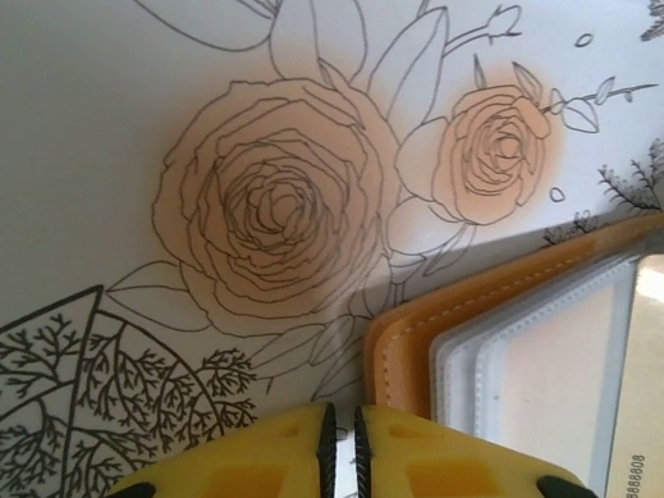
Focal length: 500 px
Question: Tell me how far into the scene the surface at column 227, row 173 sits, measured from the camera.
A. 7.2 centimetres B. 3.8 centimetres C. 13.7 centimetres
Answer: A

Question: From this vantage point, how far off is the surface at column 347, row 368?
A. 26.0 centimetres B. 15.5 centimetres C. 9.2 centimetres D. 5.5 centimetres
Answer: C

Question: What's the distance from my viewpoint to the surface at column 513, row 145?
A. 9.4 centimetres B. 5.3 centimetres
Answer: A

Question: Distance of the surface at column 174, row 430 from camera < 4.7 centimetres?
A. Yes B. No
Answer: B

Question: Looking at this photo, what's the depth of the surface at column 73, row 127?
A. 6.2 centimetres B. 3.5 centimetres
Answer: A

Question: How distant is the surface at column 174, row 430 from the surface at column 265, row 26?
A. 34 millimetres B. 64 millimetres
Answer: B

